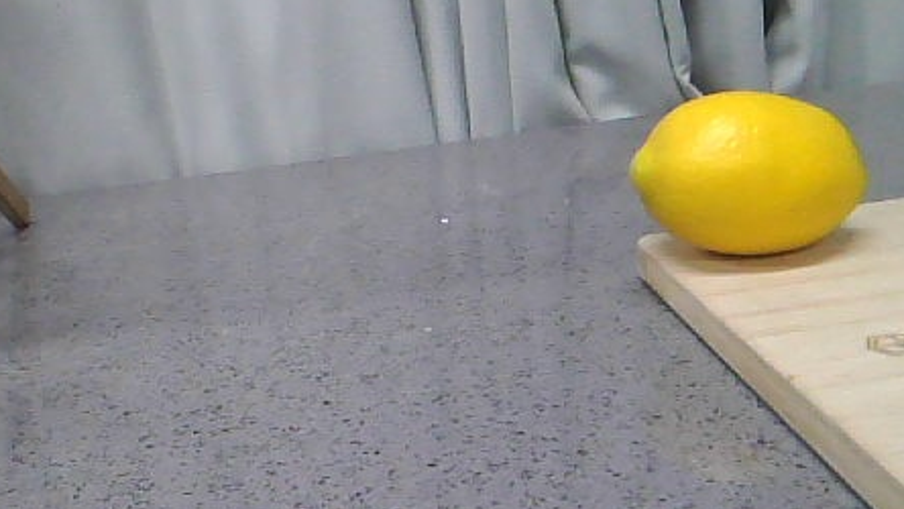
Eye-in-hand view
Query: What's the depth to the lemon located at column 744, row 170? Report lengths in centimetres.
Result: 37 cm
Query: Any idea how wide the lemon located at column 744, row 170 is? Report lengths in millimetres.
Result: 62 mm
